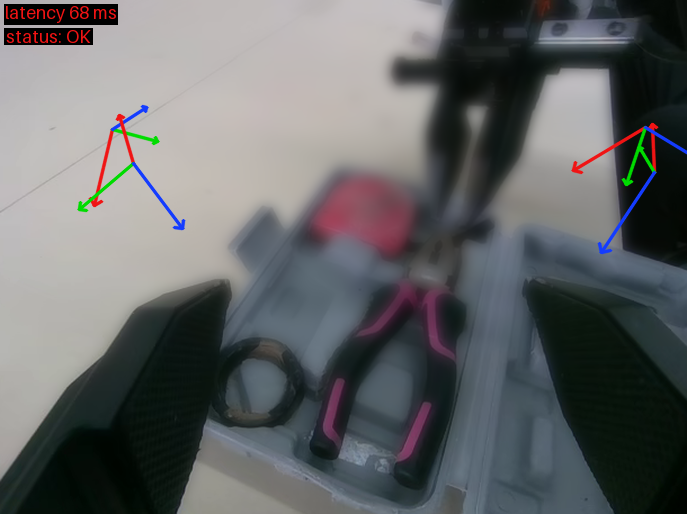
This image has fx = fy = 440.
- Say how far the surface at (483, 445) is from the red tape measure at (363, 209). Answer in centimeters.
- 15.5 cm
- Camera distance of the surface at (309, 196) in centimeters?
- 32.8 cm
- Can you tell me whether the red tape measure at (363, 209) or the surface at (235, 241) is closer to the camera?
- the surface at (235, 241)
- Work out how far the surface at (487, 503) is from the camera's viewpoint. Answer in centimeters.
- 17.3 cm
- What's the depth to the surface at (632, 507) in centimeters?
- 6.5 cm
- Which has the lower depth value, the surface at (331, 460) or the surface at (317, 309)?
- the surface at (331, 460)
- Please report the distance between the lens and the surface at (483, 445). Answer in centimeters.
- 18.7 cm
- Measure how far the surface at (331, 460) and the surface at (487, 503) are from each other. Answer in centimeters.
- 6.4 cm
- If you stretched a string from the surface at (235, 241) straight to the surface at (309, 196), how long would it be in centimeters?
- 10.5 cm
